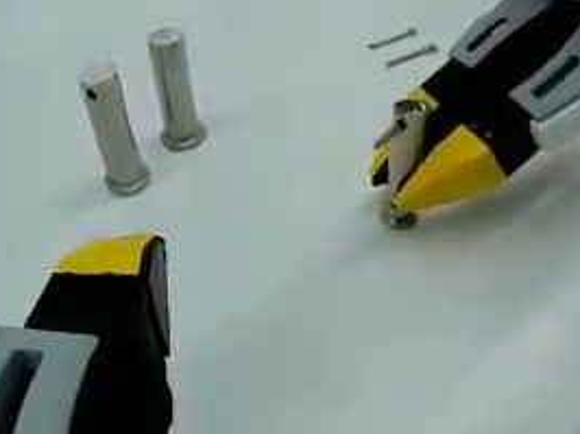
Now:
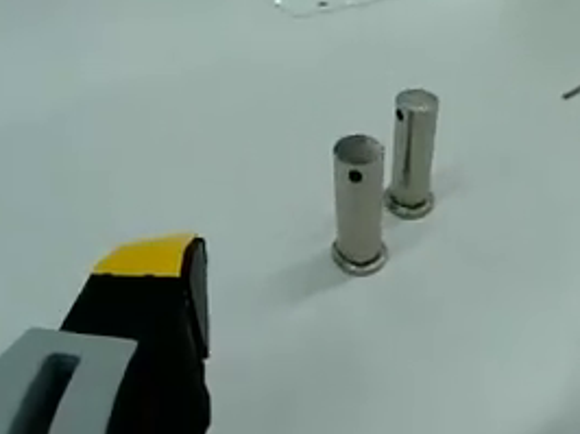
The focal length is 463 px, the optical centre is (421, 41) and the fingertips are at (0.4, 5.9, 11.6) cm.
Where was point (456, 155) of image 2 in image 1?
[242, 99]
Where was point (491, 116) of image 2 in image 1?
[289, 65]
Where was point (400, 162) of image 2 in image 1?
[165, 96]
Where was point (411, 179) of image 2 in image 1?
[176, 112]
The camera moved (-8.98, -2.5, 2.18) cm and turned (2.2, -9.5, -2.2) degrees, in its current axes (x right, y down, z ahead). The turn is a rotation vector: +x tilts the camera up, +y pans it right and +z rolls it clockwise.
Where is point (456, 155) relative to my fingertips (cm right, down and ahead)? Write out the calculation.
Match in image 1: (242, 99)
Lens distortion: too large to triangulate
Depth by eye ≈ 27.2 cm
Right of the camera ≈ 2.1 cm
Down from the camera ≈ 6.9 cm
Offset = (right, down, depth) - fingertips = (2.1, 6.9, 27.2) - (0.4, 5.9, 11.6) = (1.7, 1.0, 15.6) cm
Between the fingers? no
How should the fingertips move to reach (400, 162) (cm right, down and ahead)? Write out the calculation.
Match in image 1: (165, 96)
Lens distortion: too large to triangulate
Depth by eye ≈ 21.5 cm
Right of the camera ≈ -1.0 cm
Down from the camera ≈ 5.8 cm
Offset = (right, down, depth) - fingertips = (-1.0, 5.8, 21.5) - (0.4, 5.9, 11.6) = (-1.4, -0.1, 9.9) cm
Between the fingers? no
